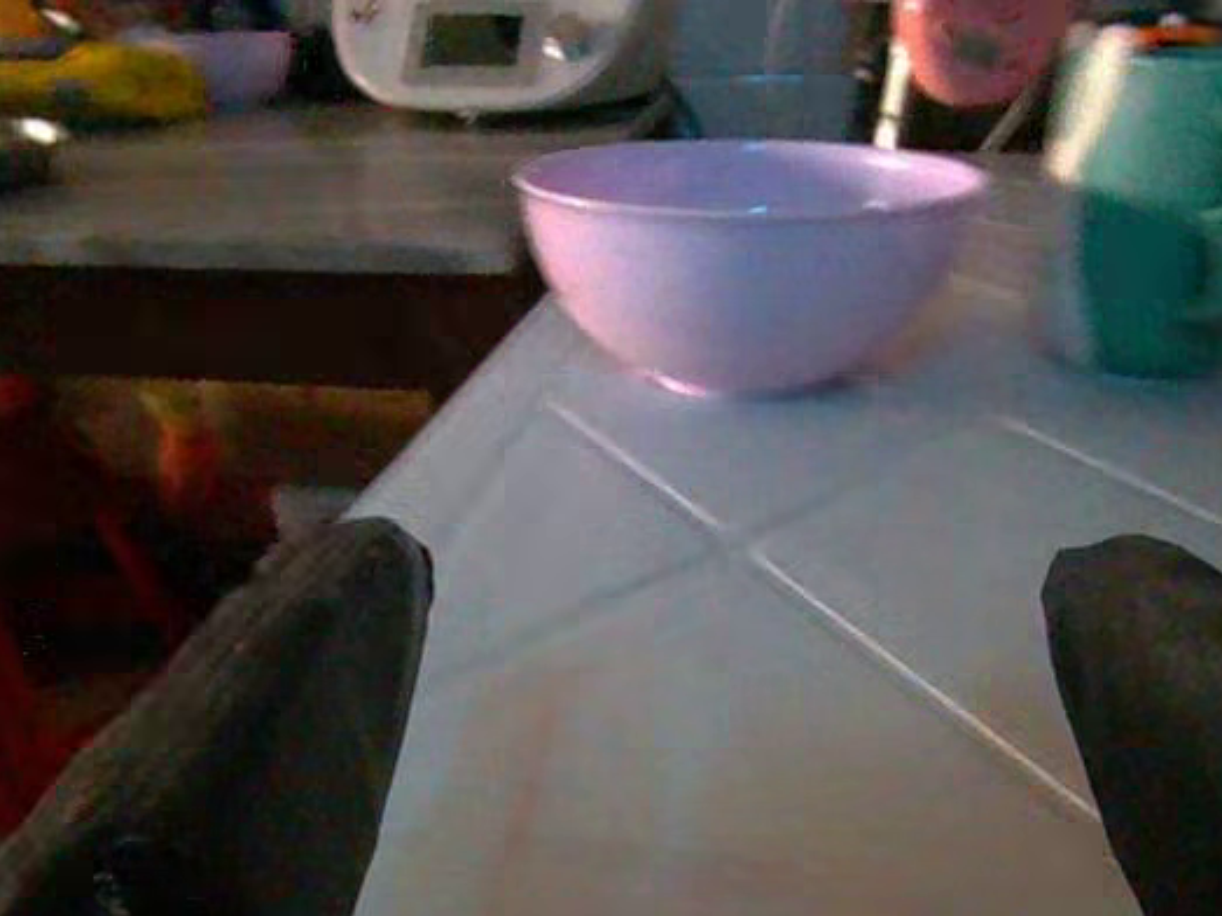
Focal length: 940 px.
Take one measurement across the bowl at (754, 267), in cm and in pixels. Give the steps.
Physical span ~ 12.3 cm
Edges: (540, 267), (949, 267)
Span in the image = 949 - 540 = 409 px
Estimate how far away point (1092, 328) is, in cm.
29.4
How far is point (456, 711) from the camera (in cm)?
15.9
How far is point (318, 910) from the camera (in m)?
0.071
